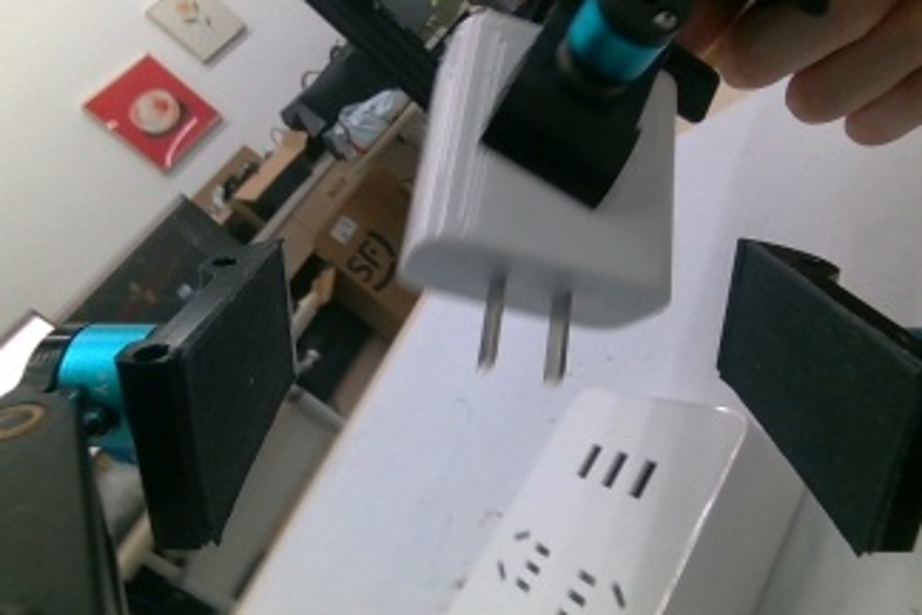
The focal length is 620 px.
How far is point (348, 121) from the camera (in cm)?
246.3
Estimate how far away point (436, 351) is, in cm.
50.9
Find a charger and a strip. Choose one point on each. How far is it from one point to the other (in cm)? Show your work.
Charger: at (544, 200), depth ≈ 10.5 cm
Strip: at (624, 516), depth ≈ 18.9 cm
Difference across the image ≈ 9.5 cm
Depth difference = 18.9 − 10.5 = 8.4 cm
Straight-line distance = √(difference across the image² + depth difference²) = √(9.5² + 8.4²) = 12.7 cm
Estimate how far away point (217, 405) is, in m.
0.077
